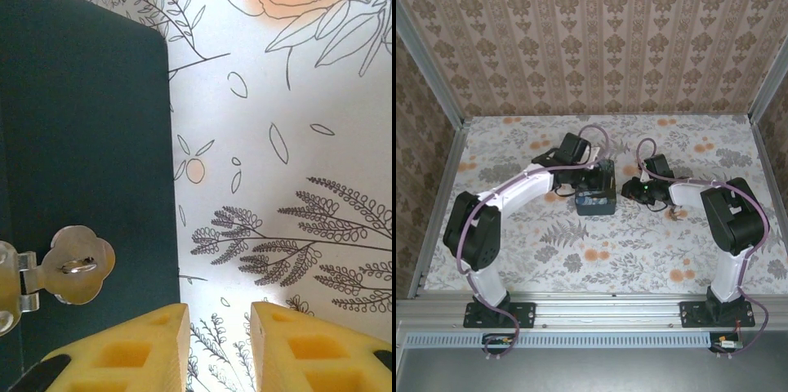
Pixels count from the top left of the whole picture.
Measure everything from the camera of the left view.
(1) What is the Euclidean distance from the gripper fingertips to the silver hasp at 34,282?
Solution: 5.1 centimetres
